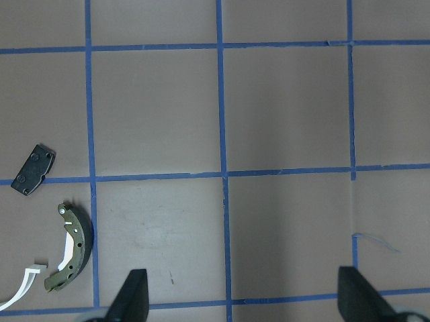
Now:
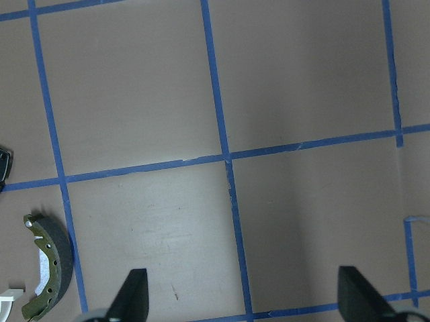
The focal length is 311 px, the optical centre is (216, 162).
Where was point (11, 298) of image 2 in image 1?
[38, 271]
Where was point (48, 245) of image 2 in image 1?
[75, 230]
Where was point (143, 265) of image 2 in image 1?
[149, 254]
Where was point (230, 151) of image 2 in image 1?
[227, 170]
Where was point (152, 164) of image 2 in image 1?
[166, 173]
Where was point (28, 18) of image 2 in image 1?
[84, 52]
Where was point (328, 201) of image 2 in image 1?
[297, 216]
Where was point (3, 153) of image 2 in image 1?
[48, 153]
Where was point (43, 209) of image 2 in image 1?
[73, 201]
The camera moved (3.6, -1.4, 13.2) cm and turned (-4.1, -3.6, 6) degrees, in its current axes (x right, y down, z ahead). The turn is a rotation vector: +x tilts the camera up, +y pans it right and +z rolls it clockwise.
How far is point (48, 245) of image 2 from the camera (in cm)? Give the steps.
Match in image 1: (75, 230)
Lens distortion: small
Without the rotation = (75, 230) rotated by (4.1, 3.6, -6) degrees = (106, 218)
Shift in x = 106 - 48 = 58 px
Pixels from centre = 106 - 216 = -110 px
Depth = (focal length * move right - pixels from centre * move ahead) / shift = (311 * 3.6 - (-110) * 13.2) / 58 = (1119.6 - (-1452)) / 58 = 2571.6 / 58 = 44.3 cm
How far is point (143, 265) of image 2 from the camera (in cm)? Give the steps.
Match in image 1: (149, 254)
Lens distortion: small
Without the rotation = (149, 254) rotated by (4.1, 3.6, -6) degrees = (179, 235)
Shift in x = 179 - 143 = 36 px
Pixels from centre = 179 - 216 = -37 px
Depth = (focal length * move right - pixels from centre * move ahead) / shift = (311 * 3.6 - (-37) * 13.2) / 36 = (1119.6 - (-488.4)) / 36 = 1608 / 36 = 44.7 cm
